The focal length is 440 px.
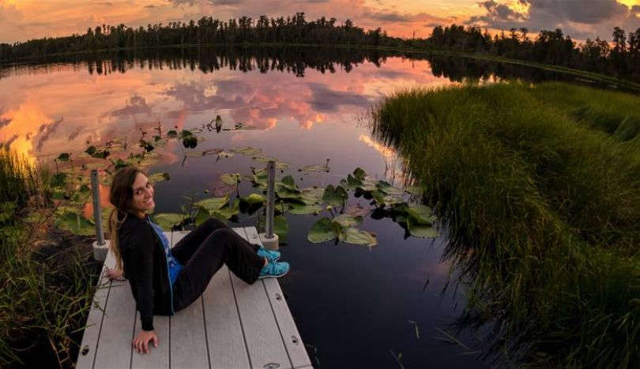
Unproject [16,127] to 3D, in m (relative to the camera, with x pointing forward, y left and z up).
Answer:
(15.18, 10.38, 1.95)

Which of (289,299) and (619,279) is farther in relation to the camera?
(289,299)

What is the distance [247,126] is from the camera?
53.8 ft

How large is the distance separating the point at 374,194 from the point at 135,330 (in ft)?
18.3

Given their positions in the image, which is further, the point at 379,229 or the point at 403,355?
the point at 379,229

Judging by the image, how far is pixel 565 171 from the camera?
7.39m

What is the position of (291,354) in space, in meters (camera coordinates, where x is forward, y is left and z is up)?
(3.43, 0.22, -1.32)

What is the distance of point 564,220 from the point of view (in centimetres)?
650

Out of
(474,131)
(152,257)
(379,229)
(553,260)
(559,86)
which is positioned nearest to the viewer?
(152,257)

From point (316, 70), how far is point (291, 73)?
4630 mm

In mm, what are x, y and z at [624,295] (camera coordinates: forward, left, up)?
(3895, -2678, -979)

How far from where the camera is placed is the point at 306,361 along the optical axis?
338cm

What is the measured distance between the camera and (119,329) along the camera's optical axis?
3670 mm

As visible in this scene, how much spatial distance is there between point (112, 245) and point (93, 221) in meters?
3.76

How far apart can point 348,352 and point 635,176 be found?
6031mm

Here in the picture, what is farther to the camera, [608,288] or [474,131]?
[474,131]

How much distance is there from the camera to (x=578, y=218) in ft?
21.2

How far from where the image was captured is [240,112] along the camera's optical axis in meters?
19.2

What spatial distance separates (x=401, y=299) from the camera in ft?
18.5

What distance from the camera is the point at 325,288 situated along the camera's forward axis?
5.82m

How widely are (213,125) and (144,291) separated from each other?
527 inches

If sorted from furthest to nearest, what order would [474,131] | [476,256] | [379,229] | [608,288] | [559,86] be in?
[559,86]
[474,131]
[379,229]
[476,256]
[608,288]

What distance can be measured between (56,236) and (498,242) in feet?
20.8
